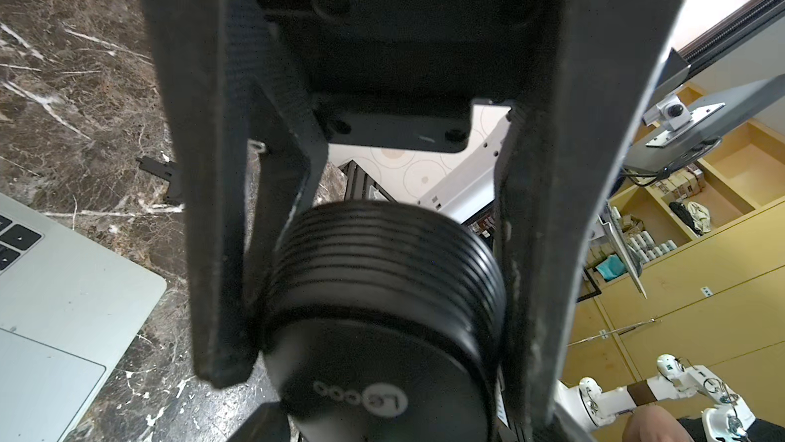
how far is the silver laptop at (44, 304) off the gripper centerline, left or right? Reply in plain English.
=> I'd say 11 inches left.
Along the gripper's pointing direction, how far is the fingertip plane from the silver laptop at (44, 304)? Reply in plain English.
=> That'd be 5 inches.
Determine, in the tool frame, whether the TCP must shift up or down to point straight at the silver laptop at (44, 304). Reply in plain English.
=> Move down.
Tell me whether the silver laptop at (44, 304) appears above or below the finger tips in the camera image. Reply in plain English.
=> The silver laptop at (44, 304) appears above the finger tips in the camera image.
